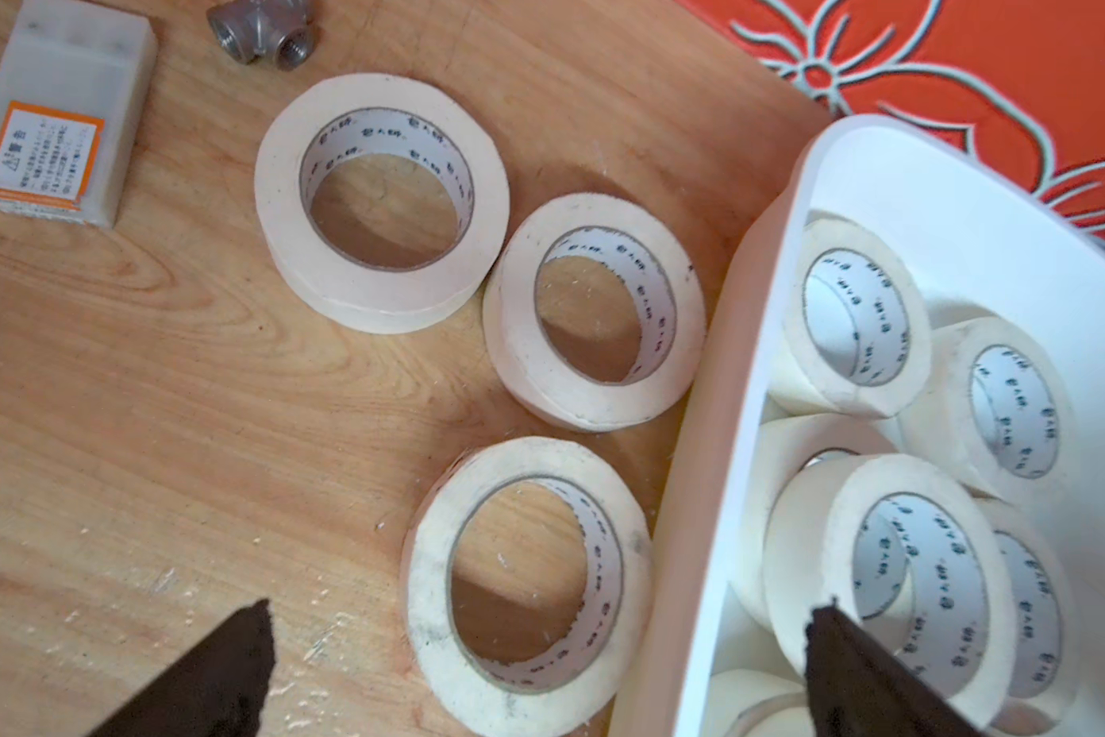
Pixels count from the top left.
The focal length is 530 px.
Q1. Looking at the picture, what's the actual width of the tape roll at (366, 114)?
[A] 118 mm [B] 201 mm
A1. A

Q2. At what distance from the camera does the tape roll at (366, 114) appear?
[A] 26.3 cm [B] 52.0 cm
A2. A

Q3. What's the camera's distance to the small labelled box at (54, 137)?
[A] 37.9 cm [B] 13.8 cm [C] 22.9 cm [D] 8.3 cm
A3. C

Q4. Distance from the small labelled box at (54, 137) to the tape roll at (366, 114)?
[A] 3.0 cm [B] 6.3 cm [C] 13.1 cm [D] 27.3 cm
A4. C

